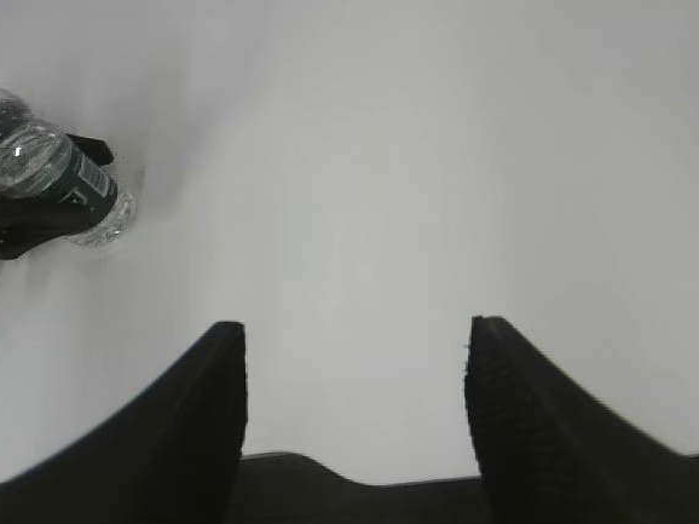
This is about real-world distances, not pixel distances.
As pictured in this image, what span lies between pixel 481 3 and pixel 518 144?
5.46 inches

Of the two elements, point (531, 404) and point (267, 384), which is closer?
point (531, 404)

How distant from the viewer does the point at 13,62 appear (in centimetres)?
57.3

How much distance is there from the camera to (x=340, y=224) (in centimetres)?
41.5

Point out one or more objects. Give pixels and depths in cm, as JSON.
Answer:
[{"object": "table", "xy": [457, 153], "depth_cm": 41.3}]

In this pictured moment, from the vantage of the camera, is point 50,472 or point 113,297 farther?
point 113,297

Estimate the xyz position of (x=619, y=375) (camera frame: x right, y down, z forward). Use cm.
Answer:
(15.0, 6.3, 33.0)

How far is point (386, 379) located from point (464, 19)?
28.8 centimetres

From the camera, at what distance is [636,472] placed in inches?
2.75

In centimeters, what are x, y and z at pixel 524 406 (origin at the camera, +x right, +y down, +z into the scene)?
(2.6, 2.1, 8.8)

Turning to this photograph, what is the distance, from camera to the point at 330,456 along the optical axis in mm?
354

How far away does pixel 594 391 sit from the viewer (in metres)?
0.33

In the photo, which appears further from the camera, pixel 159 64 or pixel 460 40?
pixel 159 64

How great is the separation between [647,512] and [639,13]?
0.45 meters

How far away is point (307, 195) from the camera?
43.2 centimetres

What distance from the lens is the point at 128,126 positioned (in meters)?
0.50

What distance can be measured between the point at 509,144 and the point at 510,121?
0.063 feet

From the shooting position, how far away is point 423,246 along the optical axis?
1.285 ft
